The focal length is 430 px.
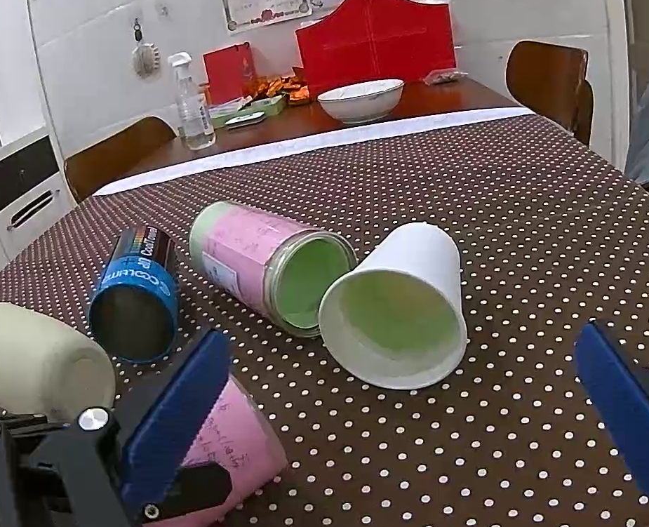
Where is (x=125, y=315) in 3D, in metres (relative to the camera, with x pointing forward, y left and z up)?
(0.278, 0.139, -0.039)

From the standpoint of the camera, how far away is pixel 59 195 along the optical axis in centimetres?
147.2

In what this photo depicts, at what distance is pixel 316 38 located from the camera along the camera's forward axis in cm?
103.1

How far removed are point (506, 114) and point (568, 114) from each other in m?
0.23

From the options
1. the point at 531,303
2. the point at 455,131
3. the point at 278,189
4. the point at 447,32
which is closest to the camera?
the point at 531,303

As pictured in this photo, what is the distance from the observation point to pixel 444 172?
0.45 m

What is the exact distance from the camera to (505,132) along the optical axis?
0.53 metres

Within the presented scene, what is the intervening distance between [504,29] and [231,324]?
1.26m

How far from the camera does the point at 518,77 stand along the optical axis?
0.97m

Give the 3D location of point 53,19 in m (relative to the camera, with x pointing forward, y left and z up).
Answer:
(1.201, 1.074, 0.838)

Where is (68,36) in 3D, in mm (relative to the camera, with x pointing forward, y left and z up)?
(1234, 994, 771)

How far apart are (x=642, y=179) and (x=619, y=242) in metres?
0.36

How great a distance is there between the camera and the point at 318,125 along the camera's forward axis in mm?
820

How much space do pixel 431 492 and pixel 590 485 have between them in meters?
0.07

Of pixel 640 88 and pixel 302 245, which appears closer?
pixel 302 245

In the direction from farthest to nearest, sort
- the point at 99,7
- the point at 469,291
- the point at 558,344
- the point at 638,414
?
the point at 99,7
the point at 469,291
the point at 558,344
the point at 638,414

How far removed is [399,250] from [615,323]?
13.5cm

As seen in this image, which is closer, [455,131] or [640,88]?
[455,131]

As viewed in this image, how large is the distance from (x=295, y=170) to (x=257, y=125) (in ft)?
1.46

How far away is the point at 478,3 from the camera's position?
3.543 ft

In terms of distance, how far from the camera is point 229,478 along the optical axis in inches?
5.90

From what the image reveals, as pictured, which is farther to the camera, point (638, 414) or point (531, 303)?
point (531, 303)

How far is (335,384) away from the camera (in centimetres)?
23.8
